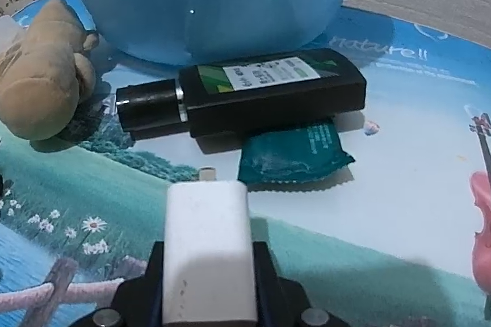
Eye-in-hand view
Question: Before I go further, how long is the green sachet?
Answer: Judging from the image, the green sachet is about 4.9 cm long.

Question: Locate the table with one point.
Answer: <414, 175>

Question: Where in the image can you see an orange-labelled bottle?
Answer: This photo doesn't show any orange-labelled bottle.

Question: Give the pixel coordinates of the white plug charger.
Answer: <209, 221>

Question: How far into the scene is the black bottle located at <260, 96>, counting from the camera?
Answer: Judging by eye, the black bottle located at <260, 96> is 14.9 cm from the camera.

